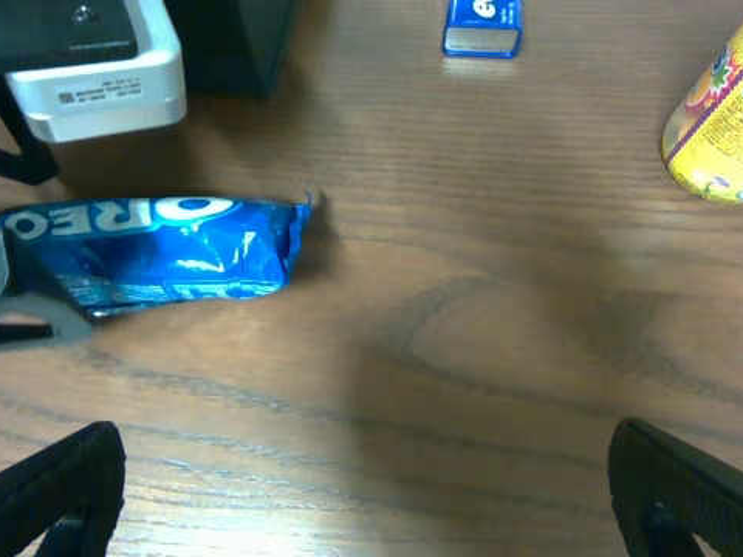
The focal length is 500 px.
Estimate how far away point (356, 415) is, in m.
0.199
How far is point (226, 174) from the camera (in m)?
0.246
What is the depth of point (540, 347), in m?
0.206
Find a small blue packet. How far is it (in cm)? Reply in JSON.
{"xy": [482, 33], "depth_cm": 25.1}
